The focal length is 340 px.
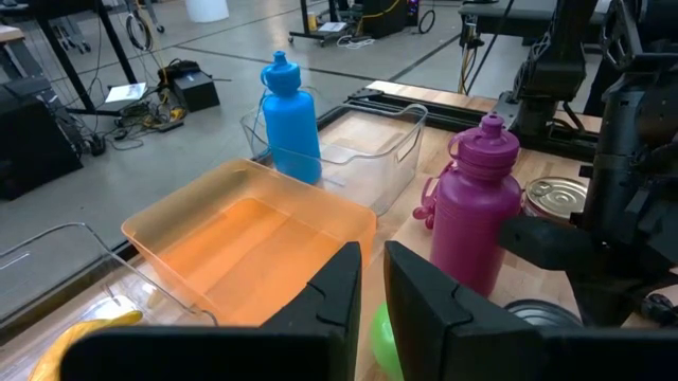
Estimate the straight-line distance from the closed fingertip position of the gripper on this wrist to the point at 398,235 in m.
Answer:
0.352

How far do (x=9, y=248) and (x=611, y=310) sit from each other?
8.106 ft

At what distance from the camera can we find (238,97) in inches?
123.85

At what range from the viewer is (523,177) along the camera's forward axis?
0.538 meters

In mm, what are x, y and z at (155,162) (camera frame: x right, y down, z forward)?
(-1288, -215, 2356)

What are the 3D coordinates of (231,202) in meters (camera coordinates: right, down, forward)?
(-0.169, 0.014, 0.525)

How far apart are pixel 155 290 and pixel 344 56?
4.043 metres

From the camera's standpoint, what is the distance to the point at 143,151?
2.497 metres

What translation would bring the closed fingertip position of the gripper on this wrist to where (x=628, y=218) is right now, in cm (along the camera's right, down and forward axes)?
(19.7, -0.1, 13.6)

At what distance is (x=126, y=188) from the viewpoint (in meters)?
2.124

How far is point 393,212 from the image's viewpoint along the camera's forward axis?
49.0cm

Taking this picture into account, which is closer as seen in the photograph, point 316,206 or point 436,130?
point 316,206

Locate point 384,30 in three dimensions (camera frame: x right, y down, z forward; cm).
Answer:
(57.8, -224.2, 468.4)

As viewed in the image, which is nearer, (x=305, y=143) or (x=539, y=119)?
(x=305, y=143)

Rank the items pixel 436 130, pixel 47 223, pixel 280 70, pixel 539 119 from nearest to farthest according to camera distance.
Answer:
pixel 280 70, pixel 539 119, pixel 436 130, pixel 47 223

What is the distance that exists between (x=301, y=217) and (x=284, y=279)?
0.103 metres

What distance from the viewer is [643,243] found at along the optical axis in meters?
0.246

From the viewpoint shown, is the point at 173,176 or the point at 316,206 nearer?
the point at 316,206

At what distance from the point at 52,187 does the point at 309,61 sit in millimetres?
2777

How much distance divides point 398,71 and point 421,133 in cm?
328.1

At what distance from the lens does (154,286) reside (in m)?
0.407

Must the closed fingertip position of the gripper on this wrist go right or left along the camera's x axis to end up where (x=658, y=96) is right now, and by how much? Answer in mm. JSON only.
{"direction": "right", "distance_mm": 190}

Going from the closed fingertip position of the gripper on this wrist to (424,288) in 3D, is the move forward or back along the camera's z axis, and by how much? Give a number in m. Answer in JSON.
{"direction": "back", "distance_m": 0.037}

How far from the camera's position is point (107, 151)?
2.538m

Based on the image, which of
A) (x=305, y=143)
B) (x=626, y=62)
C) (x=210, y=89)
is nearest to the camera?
(x=626, y=62)

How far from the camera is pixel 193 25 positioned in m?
4.996

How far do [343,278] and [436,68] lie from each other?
3.843 meters
